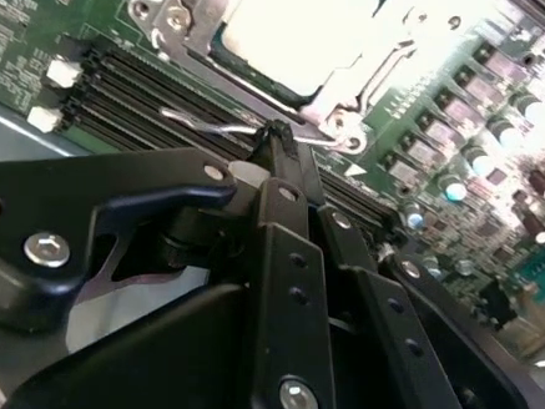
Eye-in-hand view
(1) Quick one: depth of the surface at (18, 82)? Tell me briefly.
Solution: Close to 186 millimeters.
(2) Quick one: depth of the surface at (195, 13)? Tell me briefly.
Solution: Close to 165 millimeters.
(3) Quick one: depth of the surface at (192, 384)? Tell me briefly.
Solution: Close to 69 millimeters.
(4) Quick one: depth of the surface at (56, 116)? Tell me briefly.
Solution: Close to 177 millimeters.
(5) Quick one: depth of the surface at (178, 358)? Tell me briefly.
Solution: Close to 72 millimeters.
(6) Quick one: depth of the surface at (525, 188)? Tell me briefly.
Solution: Close to 212 millimeters.
